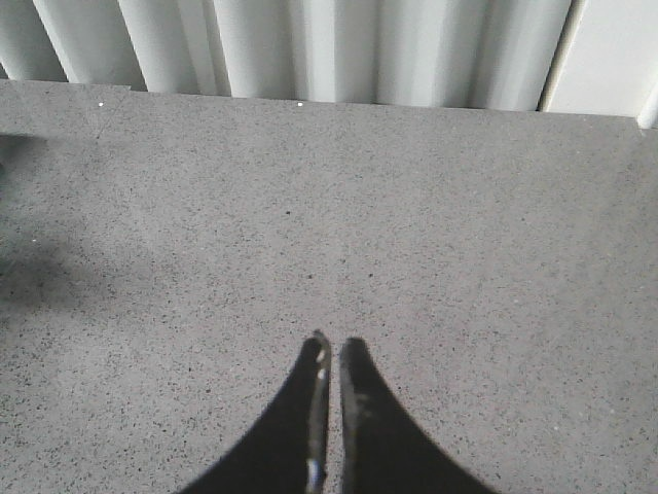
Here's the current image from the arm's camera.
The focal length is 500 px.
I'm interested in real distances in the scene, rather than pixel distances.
Euclidean the spot at pixel (350, 469)–the spot at pixel (410, 219)	0.482 m
Euclidean the spot at pixel (7, 101)–the spot at pixel (352, 125)	0.483 m
Euclidean the spot at pixel (486, 296)–the spot at pixel (302, 34)	0.397 m
farther from viewpoint the spot at pixel (410, 219) vs the spot at pixel (350, 469)	the spot at pixel (410, 219)
which farther the spot at pixel (7, 101) vs the spot at pixel (486, 296)	the spot at pixel (7, 101)
